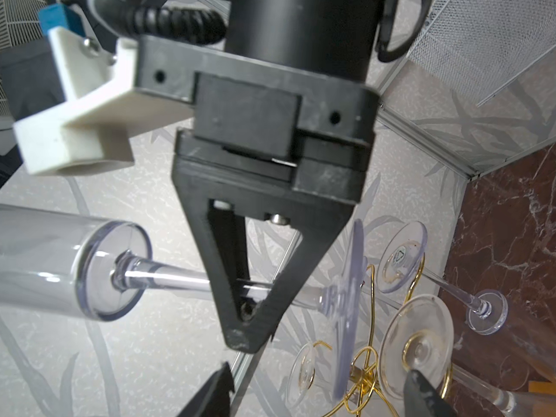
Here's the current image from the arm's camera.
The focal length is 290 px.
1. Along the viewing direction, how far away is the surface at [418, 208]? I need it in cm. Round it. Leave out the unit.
79
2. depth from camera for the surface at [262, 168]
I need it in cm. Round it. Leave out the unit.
10
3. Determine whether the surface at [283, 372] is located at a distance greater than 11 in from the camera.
yes
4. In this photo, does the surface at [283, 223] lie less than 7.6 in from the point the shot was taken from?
yes
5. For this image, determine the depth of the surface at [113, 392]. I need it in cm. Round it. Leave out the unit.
58
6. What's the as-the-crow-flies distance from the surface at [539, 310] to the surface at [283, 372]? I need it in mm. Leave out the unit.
504
